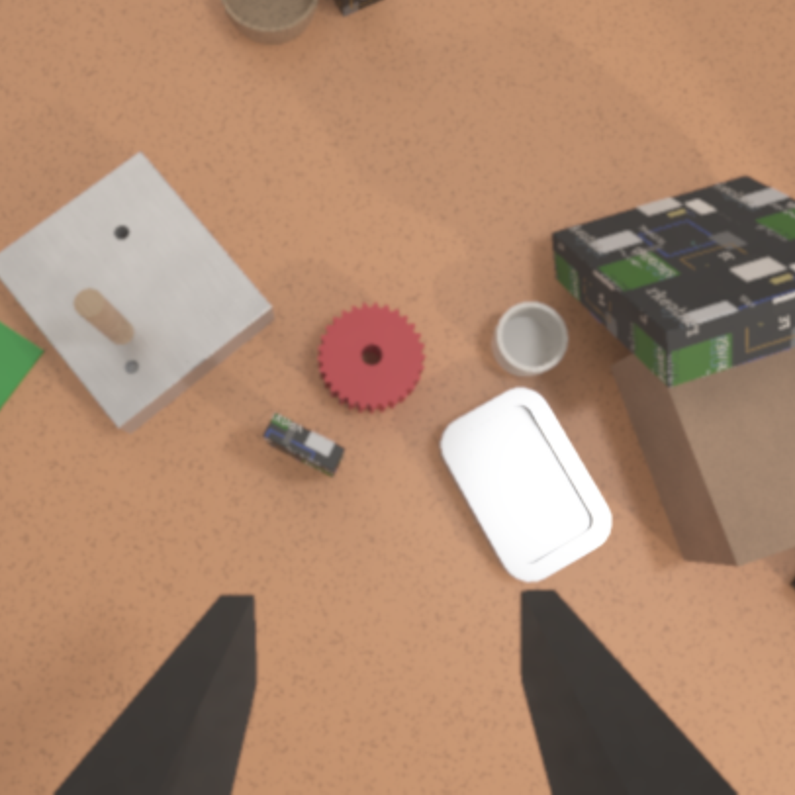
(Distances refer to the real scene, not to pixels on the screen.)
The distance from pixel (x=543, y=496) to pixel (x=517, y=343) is 8cm.
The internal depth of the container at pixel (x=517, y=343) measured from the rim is 2cm.
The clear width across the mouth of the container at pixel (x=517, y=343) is 3cm.
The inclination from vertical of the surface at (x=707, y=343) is 48 deg.
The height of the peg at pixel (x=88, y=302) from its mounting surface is 6cm.
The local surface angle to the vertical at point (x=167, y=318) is 90 deg.
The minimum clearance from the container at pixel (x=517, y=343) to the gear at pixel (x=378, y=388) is 4cm.
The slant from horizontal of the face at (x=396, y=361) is 0 deg.
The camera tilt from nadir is 9 deg.
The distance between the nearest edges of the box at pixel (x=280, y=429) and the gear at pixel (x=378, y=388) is 2cm.
